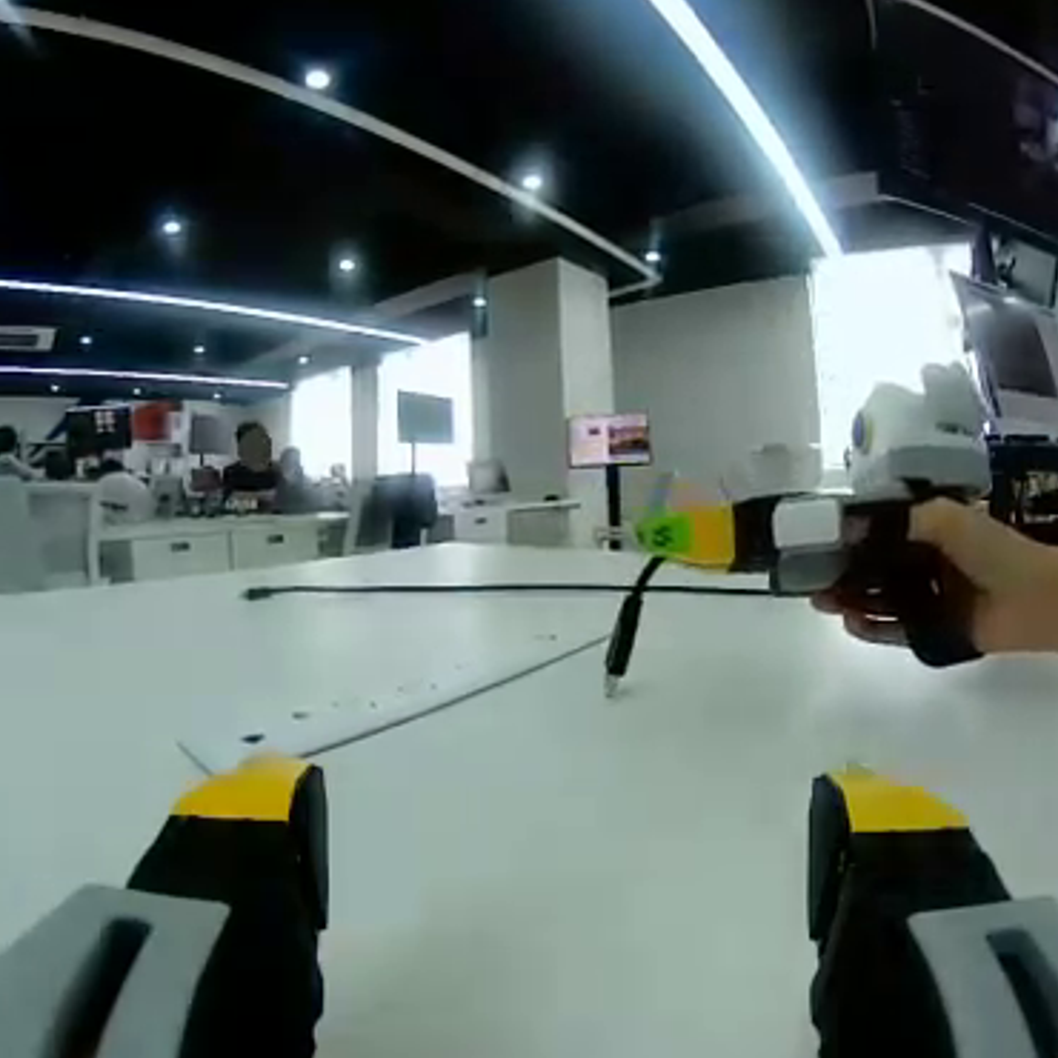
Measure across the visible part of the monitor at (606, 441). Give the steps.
True size ≈ 57.4 cm
Edges: (570, 441), (650, 441)
Apparent size = 650 − 570 = 80 px
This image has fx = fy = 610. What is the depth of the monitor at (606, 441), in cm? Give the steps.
Depth = focal length × true size / apparent size = 610 × 57.4 / 80 = 437.7 cm
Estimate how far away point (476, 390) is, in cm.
627.9
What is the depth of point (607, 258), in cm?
481.1
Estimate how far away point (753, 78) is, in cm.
246.4
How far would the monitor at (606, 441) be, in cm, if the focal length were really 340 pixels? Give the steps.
Depth = focal length × true size / apparent size = 340 × 57.4 / 80 = 243.9 cm
